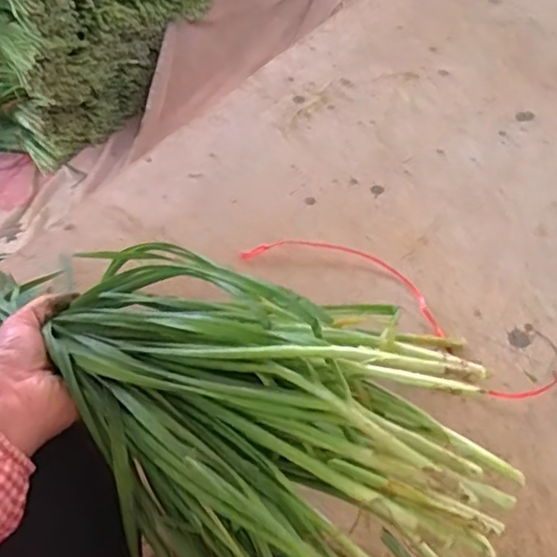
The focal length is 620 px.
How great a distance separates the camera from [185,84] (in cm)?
135.9

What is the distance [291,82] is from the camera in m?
0.751

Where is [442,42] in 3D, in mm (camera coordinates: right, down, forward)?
(216, -310, 809)

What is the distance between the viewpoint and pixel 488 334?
19.48 inches

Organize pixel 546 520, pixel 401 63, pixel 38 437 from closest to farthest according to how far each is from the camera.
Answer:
pixel 38 437 → pixel 546 520 → pixel 401 63

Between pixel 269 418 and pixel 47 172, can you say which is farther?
pixel 47 172

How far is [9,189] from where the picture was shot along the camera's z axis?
1.247 metres

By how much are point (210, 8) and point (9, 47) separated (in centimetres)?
44.6

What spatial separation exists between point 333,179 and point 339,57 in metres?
0.238

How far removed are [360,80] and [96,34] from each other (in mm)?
653

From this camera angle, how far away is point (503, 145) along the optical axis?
0.663 metres

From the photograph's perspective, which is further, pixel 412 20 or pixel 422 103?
pixel 412 20

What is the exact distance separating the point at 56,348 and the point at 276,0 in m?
1.281

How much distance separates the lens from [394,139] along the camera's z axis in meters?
0.673

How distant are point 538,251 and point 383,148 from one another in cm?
19.7

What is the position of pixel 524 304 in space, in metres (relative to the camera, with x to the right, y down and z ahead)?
(0.206, 0.022, 0.514)

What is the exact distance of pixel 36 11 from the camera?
1.076 meters

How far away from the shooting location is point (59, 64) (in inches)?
44.82

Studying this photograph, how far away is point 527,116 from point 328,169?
0.243 m

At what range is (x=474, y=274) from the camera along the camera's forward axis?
539 mm

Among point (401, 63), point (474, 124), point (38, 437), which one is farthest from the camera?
point (401, 63)

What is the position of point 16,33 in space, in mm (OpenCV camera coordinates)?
(-471, -441, 1117)
